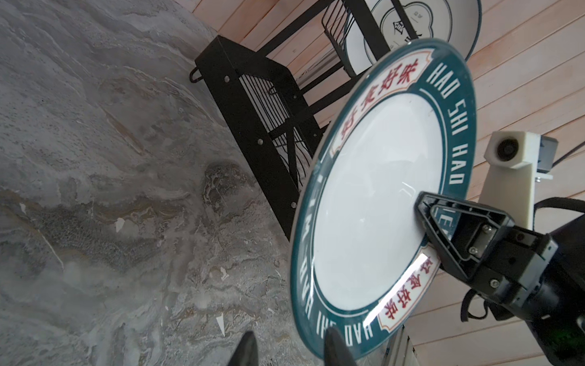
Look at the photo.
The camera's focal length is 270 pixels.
**What distance separates pixel [115, 162] from the camera?
(1) 66.9cm
(2) 25.5cm
(3) 108.5cm
(4) 41.3cm**
(2) 25.5cm

**How far off is pixel [210, 228] from whoever took this picture?
(1) 31.5cm
(2) 17.4cm**
(1) 31.5cm

**Estimate how far from the lens pixel [231, 71] is.
(1) 15.6cm
(2) 38.0cm
(3) 24.3cm
(4) 10.0cm**
(2) 38.0cm

**Looking at this photo, is pixel [453, 184] farther from the camera than pixel [337, 186]?
(1) Yes
(2) No**
(1) Yes

**From where this photo was taken, how far away is pixel [380, 94]?
(1) 104.9cm
(2) 28.1cm
(3) 54.2cm
(4) 14.5cm**
(4) 14.5cm

